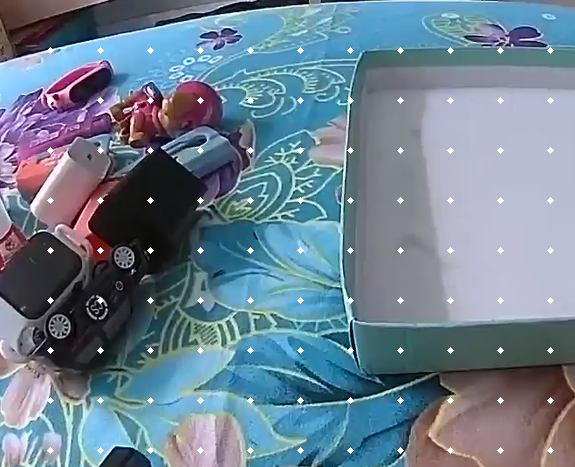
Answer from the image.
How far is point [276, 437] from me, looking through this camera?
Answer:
It's roughly 183 millimeters from the lens.
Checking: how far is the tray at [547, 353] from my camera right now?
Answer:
Roughly 175 millimeters from the viewpoint.
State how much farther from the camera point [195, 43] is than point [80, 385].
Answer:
Around 255 millimeters deeper.
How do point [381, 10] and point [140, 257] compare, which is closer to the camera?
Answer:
The closer one is point [140, 257].
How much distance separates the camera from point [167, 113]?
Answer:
About 333 millimeters.
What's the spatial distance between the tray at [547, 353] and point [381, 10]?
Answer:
It's about 388 millimeters.
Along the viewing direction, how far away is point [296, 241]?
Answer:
Roughly 260 millimeters from the viewpoint.
